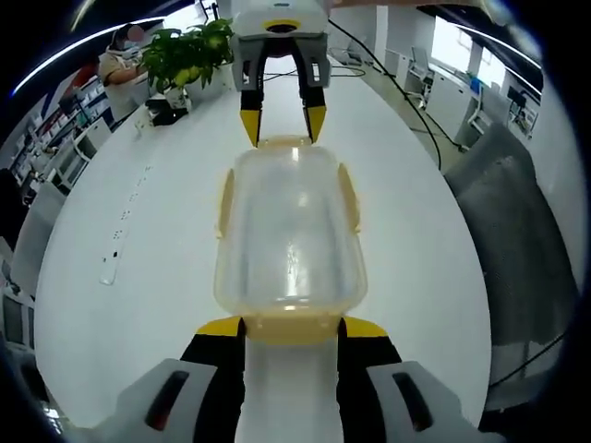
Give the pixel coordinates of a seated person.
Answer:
(115, 60)

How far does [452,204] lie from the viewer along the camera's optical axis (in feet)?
0.803

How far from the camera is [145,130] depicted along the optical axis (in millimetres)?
432

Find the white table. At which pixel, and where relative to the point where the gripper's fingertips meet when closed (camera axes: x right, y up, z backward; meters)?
(138, 277), offset (-0.215, -0.018, -0.084)

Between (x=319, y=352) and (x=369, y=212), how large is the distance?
179 millimetres

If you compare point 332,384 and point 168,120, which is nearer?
point 332,384

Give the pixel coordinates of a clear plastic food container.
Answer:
(291, 226)

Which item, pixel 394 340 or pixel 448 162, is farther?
pixel 448 162

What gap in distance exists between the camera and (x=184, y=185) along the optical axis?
28.9cm

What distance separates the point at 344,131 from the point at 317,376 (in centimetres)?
39.5

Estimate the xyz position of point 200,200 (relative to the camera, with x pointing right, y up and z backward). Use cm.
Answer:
(-13.6, 4.3, -26.9)

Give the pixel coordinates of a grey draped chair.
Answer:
[517, 231]

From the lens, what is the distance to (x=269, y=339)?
0.109 meters

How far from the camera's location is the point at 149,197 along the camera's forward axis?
285mm

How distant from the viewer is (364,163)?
0.956 ft

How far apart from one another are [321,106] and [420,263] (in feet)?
0.704

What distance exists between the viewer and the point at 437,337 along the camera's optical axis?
0.502 feet

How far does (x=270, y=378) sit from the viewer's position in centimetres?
15.0

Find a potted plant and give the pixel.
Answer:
[189,51]

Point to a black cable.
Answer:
(406, 92)

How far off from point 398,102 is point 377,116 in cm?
288.6

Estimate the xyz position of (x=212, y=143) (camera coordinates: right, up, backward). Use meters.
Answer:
(-0.160, 0.173, -0.346)
